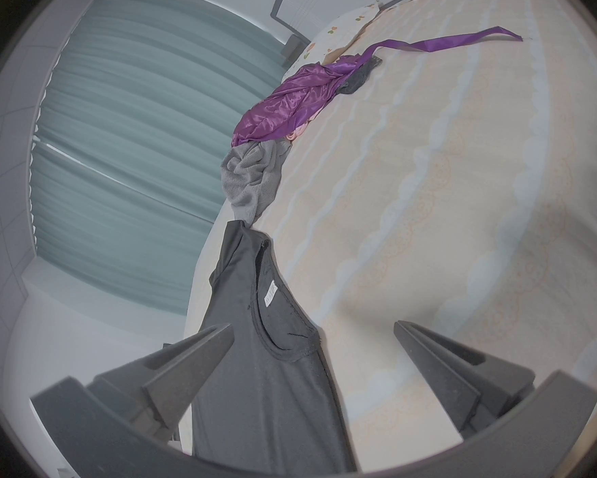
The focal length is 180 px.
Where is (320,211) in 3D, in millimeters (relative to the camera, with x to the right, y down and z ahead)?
(26, -31, 200)

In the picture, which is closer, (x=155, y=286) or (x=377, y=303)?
(x=377, y=303)

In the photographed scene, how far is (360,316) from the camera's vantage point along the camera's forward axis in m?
0.116

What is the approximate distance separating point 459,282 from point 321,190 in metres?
0.176

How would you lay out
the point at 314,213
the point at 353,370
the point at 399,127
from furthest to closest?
the point at 314,213 → the point at 399,127 → the point at 353,370

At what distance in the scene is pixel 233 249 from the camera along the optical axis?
0.387 meters

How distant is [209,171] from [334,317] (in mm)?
1649

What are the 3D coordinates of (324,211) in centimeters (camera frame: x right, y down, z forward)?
(2.9, -3.1, 19.6)

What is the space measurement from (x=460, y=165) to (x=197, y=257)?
2130 mm

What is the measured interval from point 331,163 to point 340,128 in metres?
0.071

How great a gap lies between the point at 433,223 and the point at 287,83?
1.450ft

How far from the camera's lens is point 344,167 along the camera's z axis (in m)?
0.193

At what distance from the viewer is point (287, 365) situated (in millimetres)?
149

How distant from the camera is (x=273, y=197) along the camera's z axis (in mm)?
347

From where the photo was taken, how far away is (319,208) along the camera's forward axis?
20.5 cm

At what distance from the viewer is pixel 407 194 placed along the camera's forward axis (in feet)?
0.382

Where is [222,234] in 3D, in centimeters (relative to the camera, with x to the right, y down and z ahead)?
(-32.6, -2.1, 72.8)

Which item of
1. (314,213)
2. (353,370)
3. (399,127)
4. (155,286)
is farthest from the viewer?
(155,286)

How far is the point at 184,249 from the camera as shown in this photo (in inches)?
67.53

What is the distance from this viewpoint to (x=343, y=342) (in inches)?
4.64

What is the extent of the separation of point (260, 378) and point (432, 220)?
0.769 ft

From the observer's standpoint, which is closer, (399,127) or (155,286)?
(399,127)

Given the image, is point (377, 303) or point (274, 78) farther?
point (274, 78)
